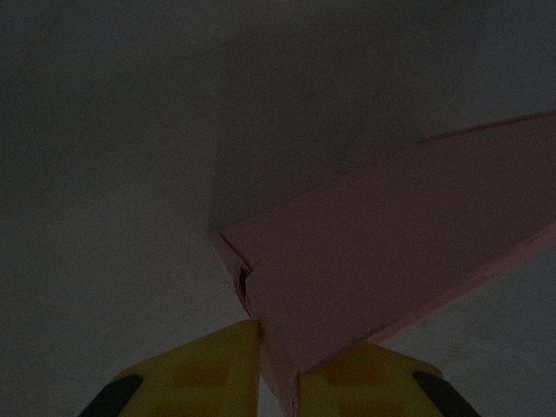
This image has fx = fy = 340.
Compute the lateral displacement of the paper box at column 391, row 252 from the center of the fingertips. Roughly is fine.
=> right: 3 cm
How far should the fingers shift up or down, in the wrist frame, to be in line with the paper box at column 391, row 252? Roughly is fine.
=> up: 2 cm
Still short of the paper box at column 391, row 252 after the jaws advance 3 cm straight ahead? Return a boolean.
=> false
